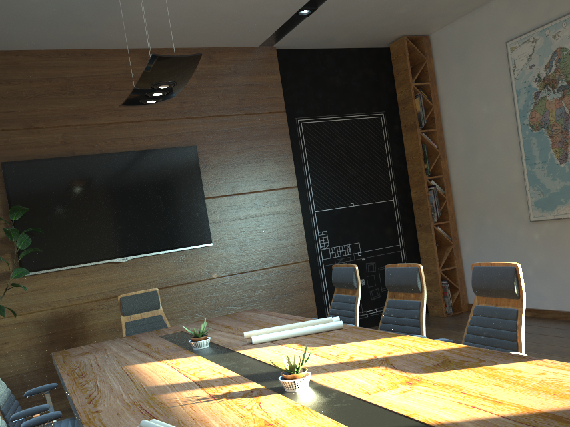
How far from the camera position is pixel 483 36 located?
23.4 ft

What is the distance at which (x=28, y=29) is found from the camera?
5.71 metres

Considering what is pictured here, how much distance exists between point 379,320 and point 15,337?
4.43 m

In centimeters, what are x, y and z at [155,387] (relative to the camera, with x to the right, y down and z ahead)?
(-68, 90, 303)

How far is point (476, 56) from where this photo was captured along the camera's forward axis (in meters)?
7.26

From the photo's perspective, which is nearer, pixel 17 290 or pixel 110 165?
pixel 17 290

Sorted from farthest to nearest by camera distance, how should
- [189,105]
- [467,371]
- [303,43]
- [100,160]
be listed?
1. [303,43]
2. [189,105]
3. [100,160]
4. [467,371]

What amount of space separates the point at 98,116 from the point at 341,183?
3.11 meters

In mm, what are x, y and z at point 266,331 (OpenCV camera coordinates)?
(-121, 765, 3789)

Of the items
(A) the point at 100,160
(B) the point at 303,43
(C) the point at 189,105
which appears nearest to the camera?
(A) the point at 100,160

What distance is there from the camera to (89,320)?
6.23 metres

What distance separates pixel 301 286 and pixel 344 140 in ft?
6.62

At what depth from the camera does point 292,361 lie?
3.13 metres

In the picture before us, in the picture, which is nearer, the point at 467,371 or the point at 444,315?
the point at 467,371

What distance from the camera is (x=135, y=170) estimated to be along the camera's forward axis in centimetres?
650

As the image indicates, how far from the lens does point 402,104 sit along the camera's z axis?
313 inches

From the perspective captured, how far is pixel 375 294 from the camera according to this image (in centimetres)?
784

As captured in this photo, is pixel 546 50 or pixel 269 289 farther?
pixel 269 289

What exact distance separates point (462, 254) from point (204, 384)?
570cm

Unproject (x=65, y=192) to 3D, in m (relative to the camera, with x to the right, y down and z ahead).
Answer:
(-2.27, -0.22, 6.18)

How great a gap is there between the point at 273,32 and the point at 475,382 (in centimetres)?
540

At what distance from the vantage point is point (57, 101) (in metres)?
6.30

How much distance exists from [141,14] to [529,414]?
513 cm
